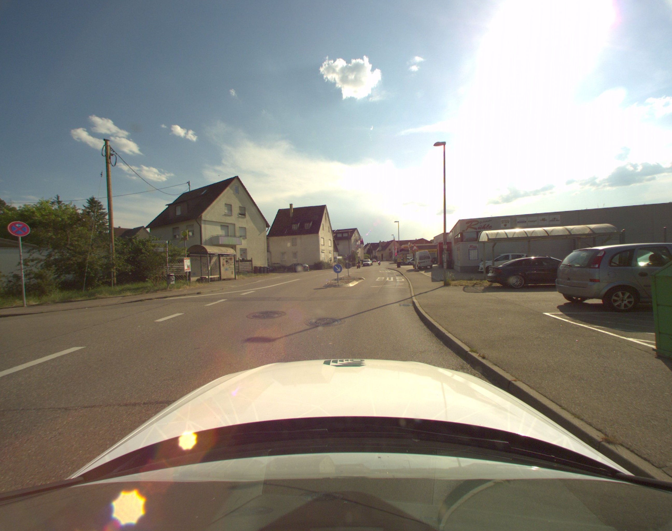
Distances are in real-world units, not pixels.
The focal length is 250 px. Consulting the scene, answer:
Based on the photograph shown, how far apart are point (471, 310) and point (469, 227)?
694 inches

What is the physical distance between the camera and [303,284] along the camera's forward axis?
17.5 metres

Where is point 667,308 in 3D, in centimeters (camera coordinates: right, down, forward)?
(433, 59, 333)

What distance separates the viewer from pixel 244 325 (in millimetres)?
6473

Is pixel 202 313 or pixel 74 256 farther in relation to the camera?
pixel 74 256

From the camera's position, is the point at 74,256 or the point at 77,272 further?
the point at 74,256

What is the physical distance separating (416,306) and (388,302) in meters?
1.48

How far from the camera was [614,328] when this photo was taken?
183 inches

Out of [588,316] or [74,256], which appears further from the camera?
[74,256]

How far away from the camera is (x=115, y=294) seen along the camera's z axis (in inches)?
495

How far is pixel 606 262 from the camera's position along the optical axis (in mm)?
6102

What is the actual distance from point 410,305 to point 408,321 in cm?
244

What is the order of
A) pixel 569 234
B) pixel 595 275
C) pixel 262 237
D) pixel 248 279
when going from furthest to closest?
1. pixel 262 237
2. pixel 248 279
3. pixel 569 234
4. pixel 595 275

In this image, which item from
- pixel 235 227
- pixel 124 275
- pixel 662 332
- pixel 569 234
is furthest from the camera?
pixel 235 227

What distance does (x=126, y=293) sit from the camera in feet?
41.7

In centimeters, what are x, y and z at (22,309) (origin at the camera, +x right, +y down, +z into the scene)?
(-1257, 179, 992)

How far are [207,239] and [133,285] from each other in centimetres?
1202

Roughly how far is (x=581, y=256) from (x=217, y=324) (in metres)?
9.79

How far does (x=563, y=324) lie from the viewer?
5171 millimetres

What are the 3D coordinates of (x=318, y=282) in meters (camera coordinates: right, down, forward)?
(-1.65, 1.39, 18.86)

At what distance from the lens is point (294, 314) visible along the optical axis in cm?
774

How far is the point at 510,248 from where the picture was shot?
69.8 feet

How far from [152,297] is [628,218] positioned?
1235 inches
